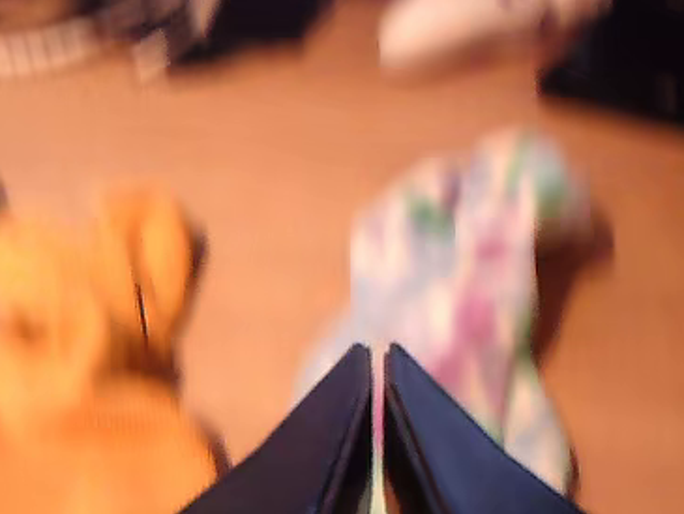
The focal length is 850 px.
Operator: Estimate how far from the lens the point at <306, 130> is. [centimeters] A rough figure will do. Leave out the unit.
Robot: 47
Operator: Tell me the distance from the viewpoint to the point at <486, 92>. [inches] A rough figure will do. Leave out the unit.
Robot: 19
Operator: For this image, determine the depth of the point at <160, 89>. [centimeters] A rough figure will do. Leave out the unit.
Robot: 51
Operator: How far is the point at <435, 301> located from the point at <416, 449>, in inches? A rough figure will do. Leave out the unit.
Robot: 8
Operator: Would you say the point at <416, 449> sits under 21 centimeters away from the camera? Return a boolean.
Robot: true
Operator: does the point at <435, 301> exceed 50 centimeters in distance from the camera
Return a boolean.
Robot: false
